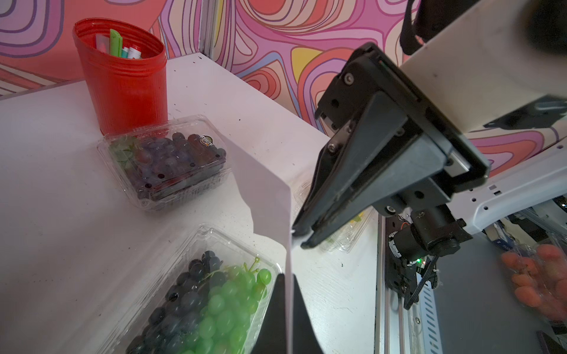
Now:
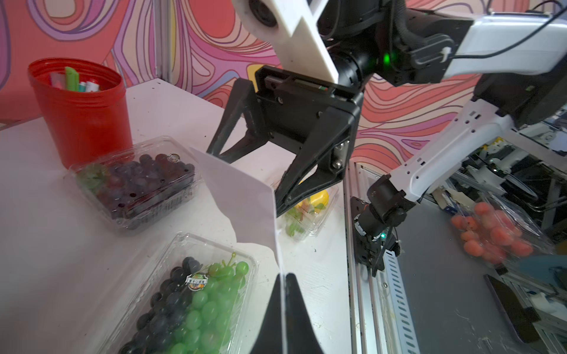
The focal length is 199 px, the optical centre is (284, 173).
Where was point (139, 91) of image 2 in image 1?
[180, 64]
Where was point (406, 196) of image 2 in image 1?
[465, 228]
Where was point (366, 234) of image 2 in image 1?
[401, 256]
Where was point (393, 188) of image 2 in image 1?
[449, 215]
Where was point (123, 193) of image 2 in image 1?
[152, 171]
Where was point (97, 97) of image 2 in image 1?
[137, 65]
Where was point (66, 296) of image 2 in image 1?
[87, 269]
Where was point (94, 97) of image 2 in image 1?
[135, 65]
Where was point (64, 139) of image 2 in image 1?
[103, 106]
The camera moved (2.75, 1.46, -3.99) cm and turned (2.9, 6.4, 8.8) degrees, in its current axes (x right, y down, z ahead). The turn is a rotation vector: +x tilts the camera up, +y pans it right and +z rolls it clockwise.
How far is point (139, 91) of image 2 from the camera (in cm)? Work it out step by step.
Same point in image 1: (180, 64)
Lens distortion: small, but non-square pixels can throw off triangulation
Depth ~ 59.5 cm
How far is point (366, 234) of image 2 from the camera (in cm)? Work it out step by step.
Same point in image 1: (401, 256)
Lens distortion: small
Without the rotation = (401, 256) rotated by (-2.9, -6.4, -8.8) degrees = (386, 246)
Disparity in x = 386 - 366 = 20 px
Pixels from centre = 386 - 284 = 102 px
Depth = (focal length * move right - pixels from centre * move ahead) / disparity = (199 * 2.75 - 102 * (-3.99)) / 20 = (547.25 - (-406.98)) / 20 = 954.23 / 20 = 47.7 cm
